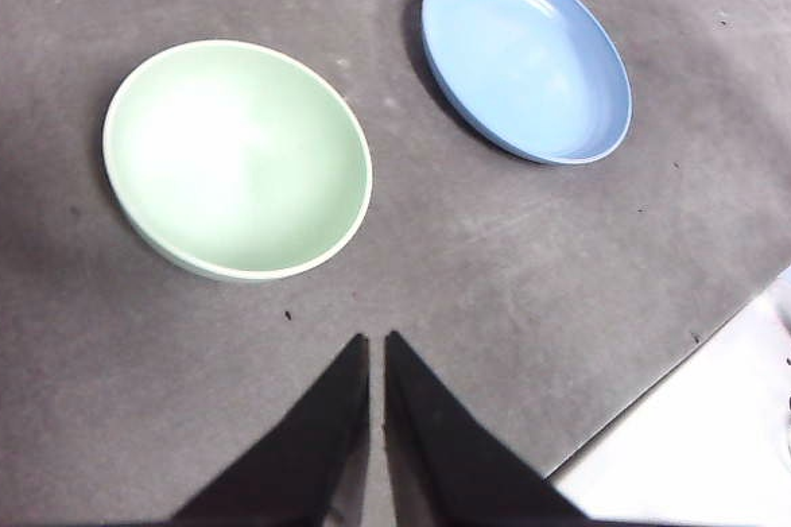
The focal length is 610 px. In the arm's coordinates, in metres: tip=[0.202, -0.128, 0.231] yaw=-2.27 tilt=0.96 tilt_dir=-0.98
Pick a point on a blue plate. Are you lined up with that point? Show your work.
Blue plate: at (522, 58)
Where the gripper would land if it went straight down: (215, 484)
Error right in the picture ≈ 0.211 m
Error up in the picture ≈ 0.339 m
Picture right, in the arm's axes = (cos(yaw), sin(yaw)) = (cos(-2.27), sin(-2.27)) = (-0.644, -0.765)
Picture up, in the arm's axes = (-sin(yaw), cos(yaw)) = (0.765, -0.644)
Move = error right × picture right + error up × picture up = 0.211 × (-0.644, -0.765) + 0.339 × (0.765, -0.644) = (0.123, -0.380) m
Goal = tip + move = (0.202, -0.128) + (0.123, -0.380) = (0.325, -0.508) m
Distance to move = √(0.123² + (-0.380)²) = 0.399 m
Lined up (within 0.02 m)? 0.399 ≥ 0.02, so no
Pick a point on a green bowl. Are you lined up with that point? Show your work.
Green bowl: at (237, 159)
Where the gripper would land if it went straight down: (215, 484)
Error right in the picture ≈ -0.013 m, after correcting for the viewing angle (in raw pixels, the point is right of the landing spot)
Error up in the picture ≈ 0.174 m
Picture right, in the arm's axes = (cos(yaw), sin(yaw)) = (cos(-2.27), sin(-2.27)) = (-0.644, -0.765)
Picture up, in the arm's axes = (-sin(yaw), cos(yaw)) = (0.765, -0.644)
Move = error right × picture right + error up × picture up = -0.013 × (-0.644, -0.765) + 0.174 × (0.765, -0.644) = (0.141, -0.102) m
Goal = tip + move = (0.202, -0.128) + (0.141, -0.102) = (0.343, -0.230) m
Distance to move = √(0.141² + (-0.102)²) = 0.174 m
Lined up (within 0.02 m)? 0.174 ≥ 0.02, so no
